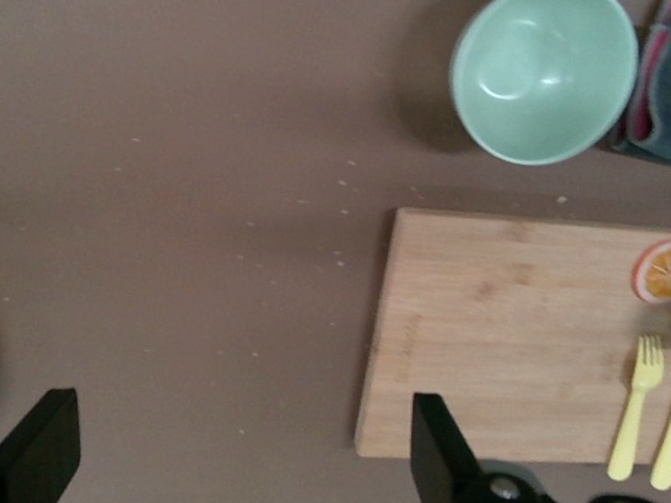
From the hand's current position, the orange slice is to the right.
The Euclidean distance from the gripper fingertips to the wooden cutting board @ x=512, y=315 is 37 centimetres.
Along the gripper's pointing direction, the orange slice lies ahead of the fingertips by 29 centimetres.
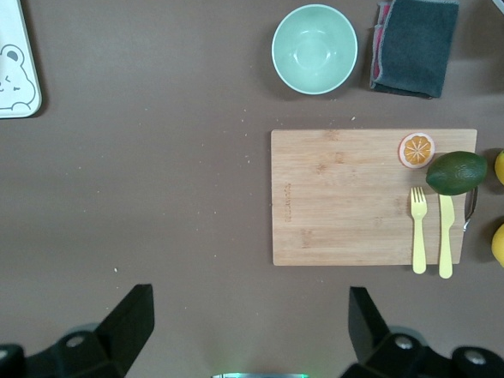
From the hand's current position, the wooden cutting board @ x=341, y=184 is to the right.
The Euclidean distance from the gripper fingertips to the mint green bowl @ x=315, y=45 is 43 centimetres.
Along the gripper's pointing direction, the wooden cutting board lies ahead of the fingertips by 39 centimetres.
